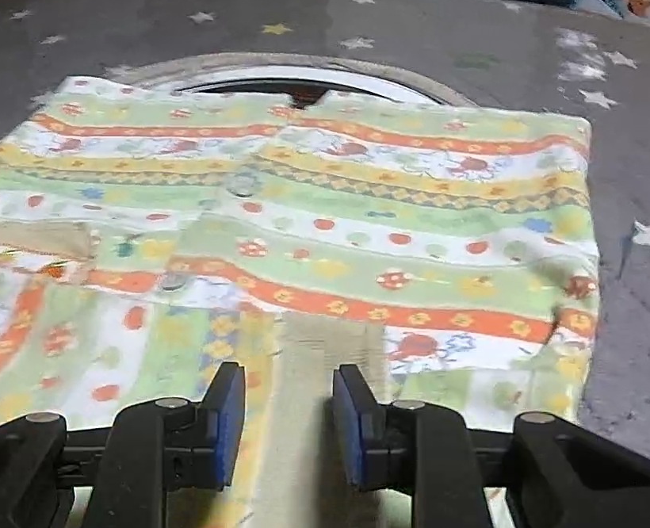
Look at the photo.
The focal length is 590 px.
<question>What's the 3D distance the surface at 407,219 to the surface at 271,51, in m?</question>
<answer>0.216 meters</answer>
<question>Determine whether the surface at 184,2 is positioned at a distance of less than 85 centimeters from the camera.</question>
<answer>yep</answer>
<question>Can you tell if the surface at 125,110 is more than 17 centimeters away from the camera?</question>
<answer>yep</answer>
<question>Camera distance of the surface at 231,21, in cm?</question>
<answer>47.0 centimeters</answer>
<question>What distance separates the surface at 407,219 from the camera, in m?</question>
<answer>0.265 meters</answer>
